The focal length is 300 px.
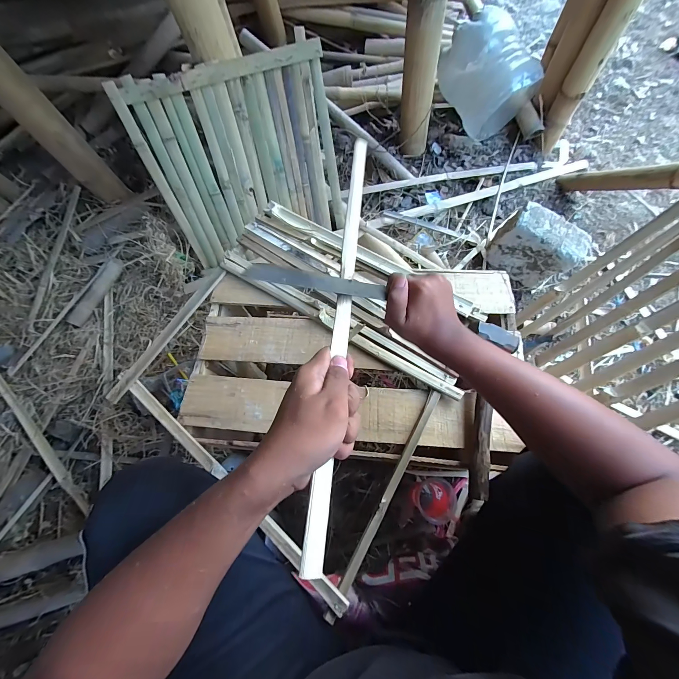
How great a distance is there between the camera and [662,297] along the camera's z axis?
0.583 meters

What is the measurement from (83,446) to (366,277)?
88.4 cm

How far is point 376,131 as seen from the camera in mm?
1102

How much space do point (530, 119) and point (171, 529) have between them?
4.689ft

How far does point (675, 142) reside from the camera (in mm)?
1124

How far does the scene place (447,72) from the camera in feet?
3.408

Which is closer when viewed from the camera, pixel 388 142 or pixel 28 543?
pixel 28 543

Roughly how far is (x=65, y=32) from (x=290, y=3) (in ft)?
2.628

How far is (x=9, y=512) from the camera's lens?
740 millimetres

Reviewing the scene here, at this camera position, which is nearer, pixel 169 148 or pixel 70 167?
pixel 169 148

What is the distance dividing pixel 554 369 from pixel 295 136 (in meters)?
0.916

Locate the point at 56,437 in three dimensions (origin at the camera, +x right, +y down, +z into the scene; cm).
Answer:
(-78.4, 27.2, 83.0)

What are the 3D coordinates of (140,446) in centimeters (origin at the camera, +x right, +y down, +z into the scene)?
(-52.8, 28.2, 79.4)

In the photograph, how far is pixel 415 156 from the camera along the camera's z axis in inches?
44.25

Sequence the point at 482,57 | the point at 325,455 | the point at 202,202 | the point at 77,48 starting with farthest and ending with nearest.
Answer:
1. the point at 77,48
2. the point at 482,57
3. the point at 202,202
4. the point at 325,455

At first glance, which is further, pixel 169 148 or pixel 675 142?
pixel 675 142

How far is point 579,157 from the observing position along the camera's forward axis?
1.111 meters

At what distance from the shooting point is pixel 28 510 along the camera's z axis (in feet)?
2.499

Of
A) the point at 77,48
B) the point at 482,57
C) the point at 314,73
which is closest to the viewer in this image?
the point at 314,73

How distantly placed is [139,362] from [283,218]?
40.8 cm

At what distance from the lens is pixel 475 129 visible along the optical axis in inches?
40.78

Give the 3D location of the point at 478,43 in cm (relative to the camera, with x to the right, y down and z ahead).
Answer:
(43.8, -93.2, 94.4)

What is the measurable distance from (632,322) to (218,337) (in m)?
0.840
